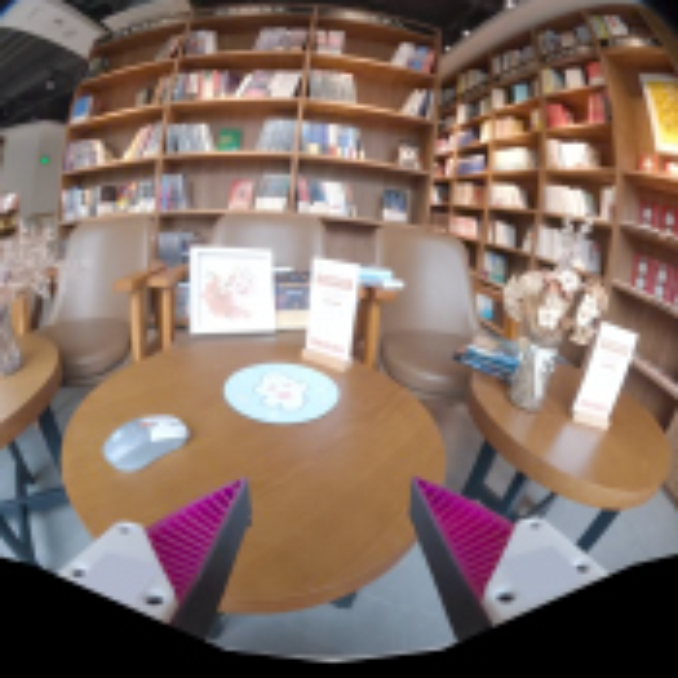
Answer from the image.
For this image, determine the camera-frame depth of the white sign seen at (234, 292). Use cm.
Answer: Estimated at 106.7 centimeters.
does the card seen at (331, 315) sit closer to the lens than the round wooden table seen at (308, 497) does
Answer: No.
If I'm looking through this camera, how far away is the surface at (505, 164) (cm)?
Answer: 250.6 centimeters or so.
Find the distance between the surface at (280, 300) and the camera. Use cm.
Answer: I'd say 116.1 centimeters.
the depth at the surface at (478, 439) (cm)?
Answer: The camera is 135.9 centimeters from the surface at (478, 439).
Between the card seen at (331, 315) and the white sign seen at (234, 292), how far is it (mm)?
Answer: About 522 millimeters apart.
